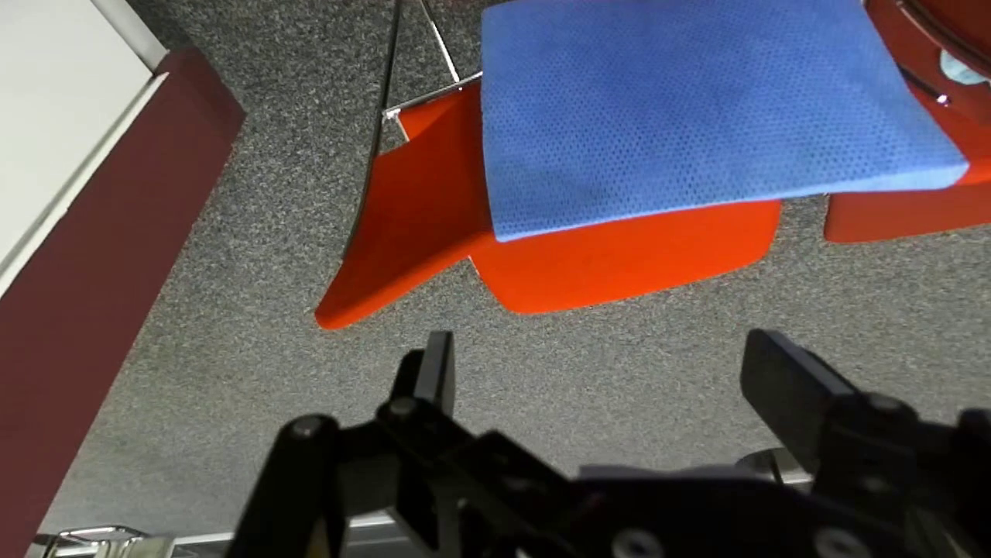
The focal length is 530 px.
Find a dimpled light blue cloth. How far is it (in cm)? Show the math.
Pixel: (669, 105)
Opposite edges: (483, 123), (899, 73)
Size in the image = sqrt((899 - 483)**2 + (123 - 73)**2) = 419 px
Actual size ~ 23.8 cm
Depth = focal length * actual size / size in the image = 530 * 23.8 / 419 = 30.1 cm
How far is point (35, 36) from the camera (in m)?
0.716
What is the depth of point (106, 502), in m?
2.996
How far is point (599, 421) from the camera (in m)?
2.239
